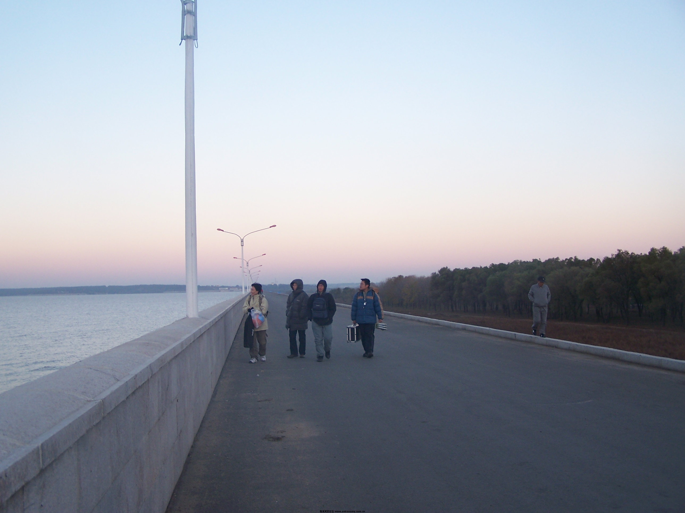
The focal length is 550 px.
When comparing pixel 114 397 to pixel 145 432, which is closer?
pixel 114 397

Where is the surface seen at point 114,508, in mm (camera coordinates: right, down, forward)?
(-1156, 1278, 2764)

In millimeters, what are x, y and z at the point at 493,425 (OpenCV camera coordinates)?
(1736, 1943, 6250)

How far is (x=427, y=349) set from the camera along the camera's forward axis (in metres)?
13.6

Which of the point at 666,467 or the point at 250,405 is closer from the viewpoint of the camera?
the point at 666,467

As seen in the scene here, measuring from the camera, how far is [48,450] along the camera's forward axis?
1993 millimetres

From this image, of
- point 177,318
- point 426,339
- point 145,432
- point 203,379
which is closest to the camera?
point 145,432

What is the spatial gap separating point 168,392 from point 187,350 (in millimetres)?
1218

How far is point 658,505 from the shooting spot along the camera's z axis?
3957mm

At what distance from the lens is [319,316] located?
12289 millimetres

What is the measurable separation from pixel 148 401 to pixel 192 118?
271 inches

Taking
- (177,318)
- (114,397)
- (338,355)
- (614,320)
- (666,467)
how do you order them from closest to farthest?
(114,397), (666,467), (338,355), (614,320), (177,318)

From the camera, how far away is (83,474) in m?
2.36

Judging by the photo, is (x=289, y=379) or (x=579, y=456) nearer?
(x=579, y=456)

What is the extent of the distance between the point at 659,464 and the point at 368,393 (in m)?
4.26

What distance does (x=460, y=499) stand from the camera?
13.7ft

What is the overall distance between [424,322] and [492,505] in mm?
20304

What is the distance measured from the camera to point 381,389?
338 inches

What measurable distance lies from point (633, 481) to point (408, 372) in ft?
19.3

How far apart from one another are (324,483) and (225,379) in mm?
5899

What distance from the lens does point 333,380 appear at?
31.3ft

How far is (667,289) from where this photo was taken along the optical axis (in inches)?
1682

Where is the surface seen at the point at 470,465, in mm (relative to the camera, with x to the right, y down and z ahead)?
(1152, 1894, 4926)
